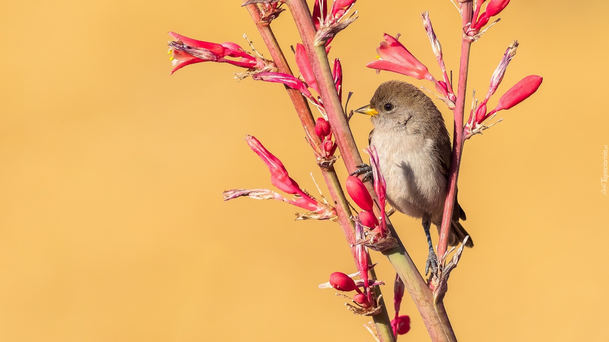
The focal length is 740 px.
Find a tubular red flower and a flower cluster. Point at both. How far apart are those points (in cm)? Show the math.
Tubular red flower: at (211, 54), depth ≈ 28.5 cm
Flower cluster: at (284, 186), depth ≈ 29.1 cm
Difference in the image plane ≈ 5.9 cm
Depth difference = 29.1 - 28.5 = 0.6 cm
Straight-line distance = √(difference in the image plane² + depth difference²) = √(5.9² + 0.6²) = 5.9 cm
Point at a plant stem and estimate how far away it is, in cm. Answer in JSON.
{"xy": [327, 171], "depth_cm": 28.8}
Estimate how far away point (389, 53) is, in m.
0.290
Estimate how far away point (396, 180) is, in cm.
43.4
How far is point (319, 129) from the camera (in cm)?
27.7
